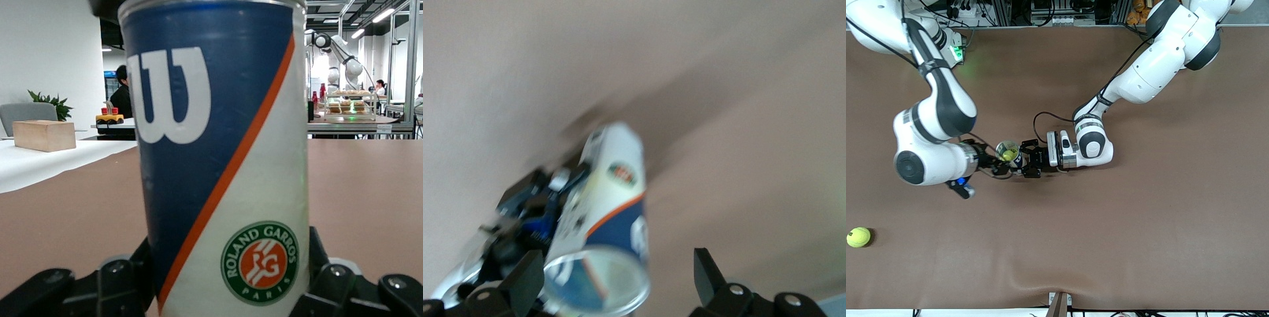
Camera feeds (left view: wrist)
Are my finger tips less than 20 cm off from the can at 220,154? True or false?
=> true
